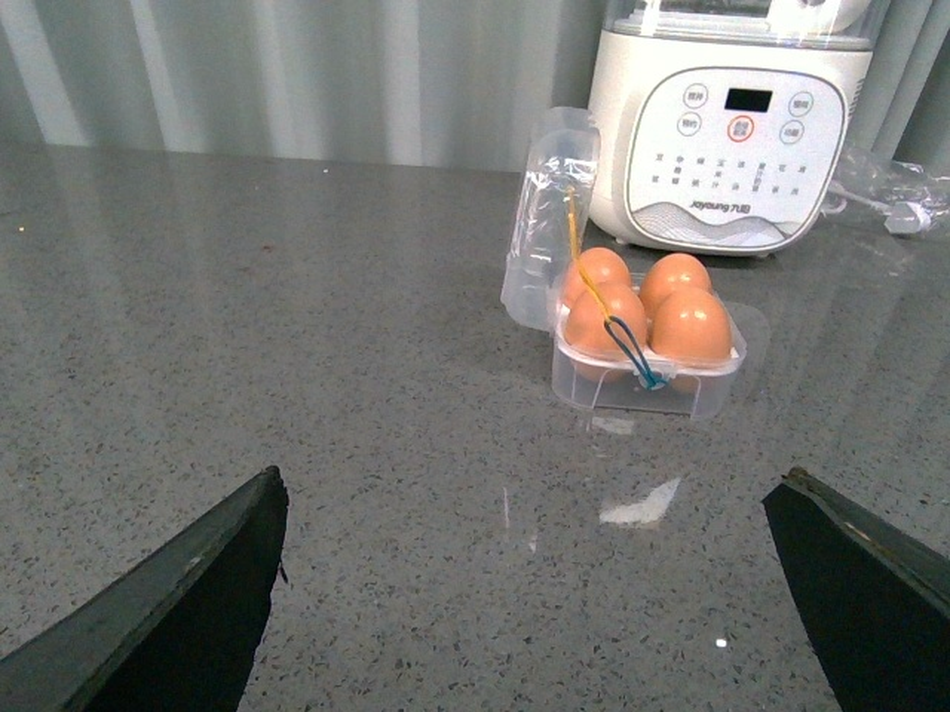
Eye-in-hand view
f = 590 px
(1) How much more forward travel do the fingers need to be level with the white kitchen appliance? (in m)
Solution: ~0.384 meters
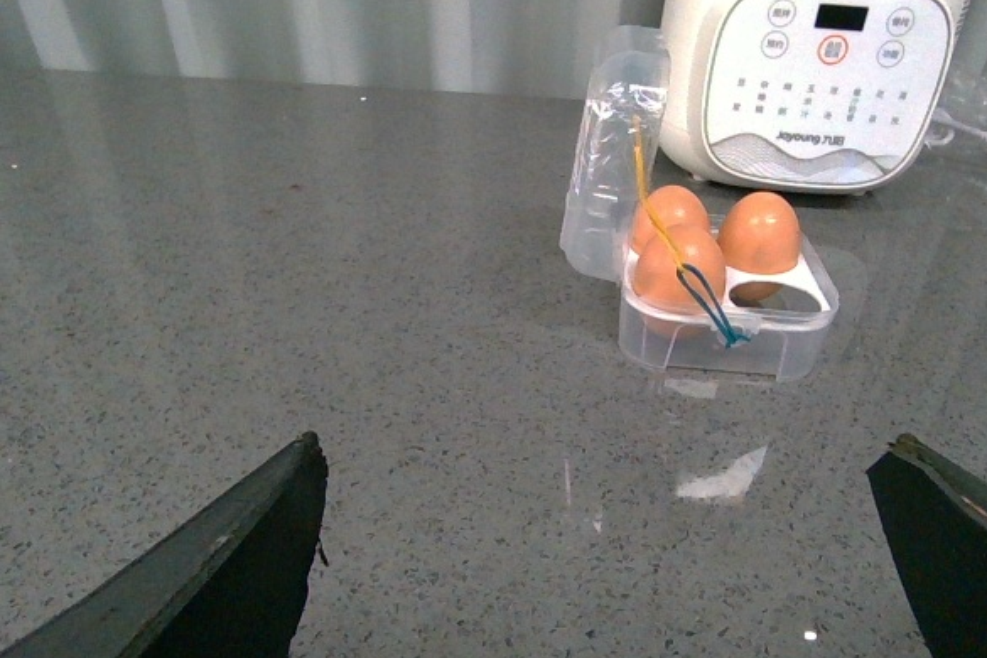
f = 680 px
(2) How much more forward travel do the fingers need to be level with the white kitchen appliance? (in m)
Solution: ~0.385 meters
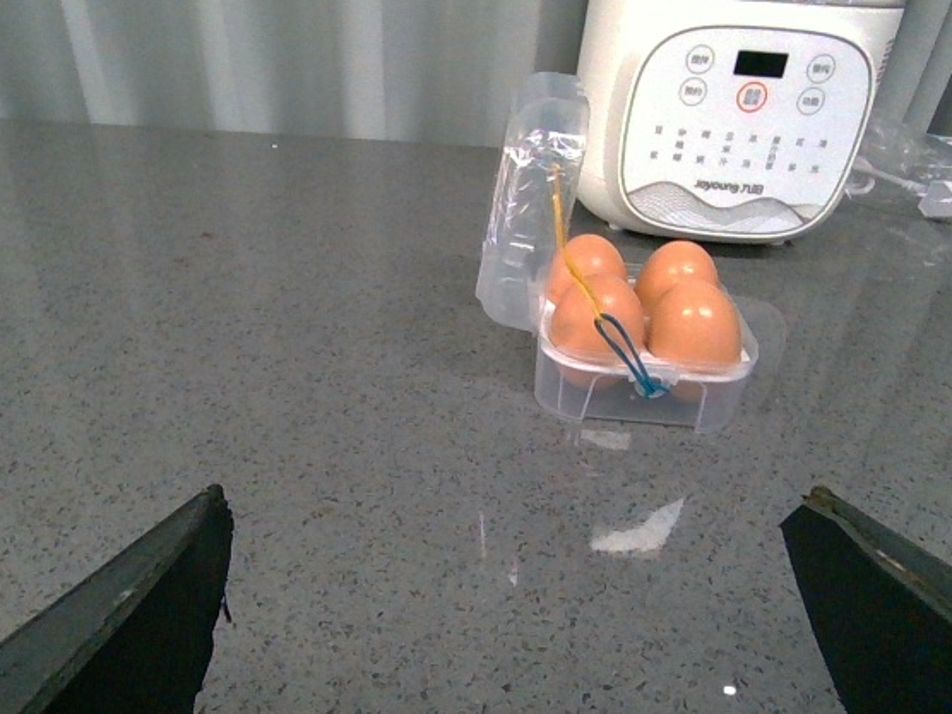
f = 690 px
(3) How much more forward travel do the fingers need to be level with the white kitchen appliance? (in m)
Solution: ~0.385 meters
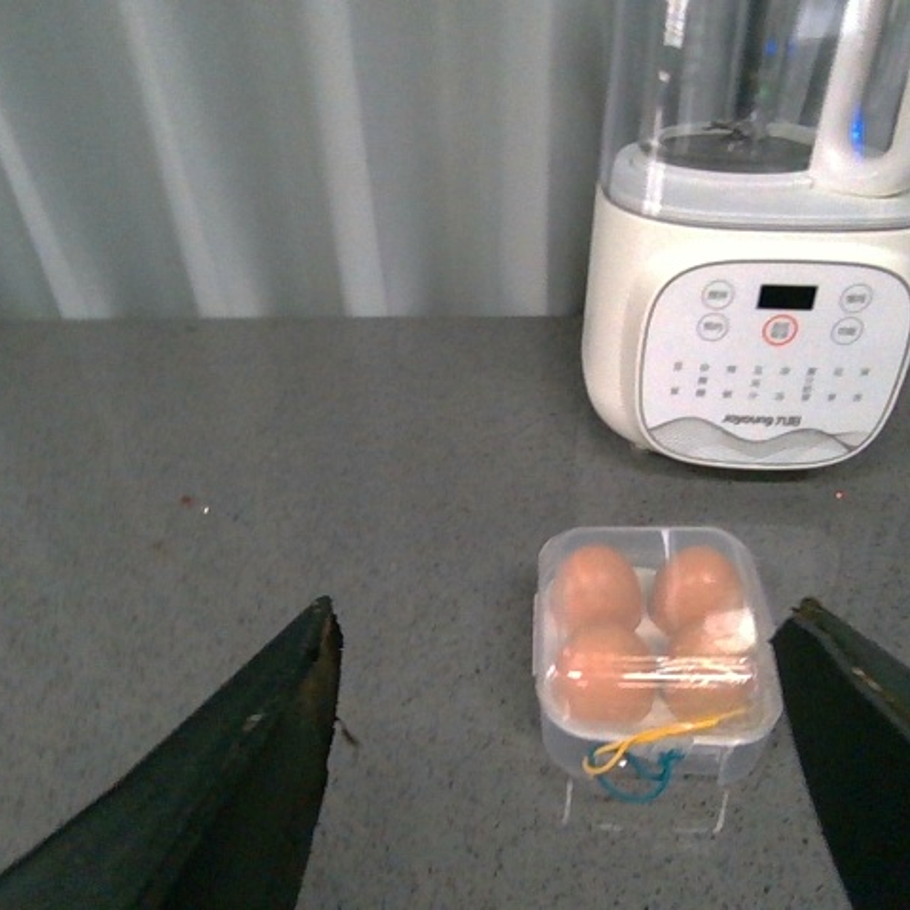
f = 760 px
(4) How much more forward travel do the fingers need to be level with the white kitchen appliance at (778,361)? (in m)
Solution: ~0.329 meters
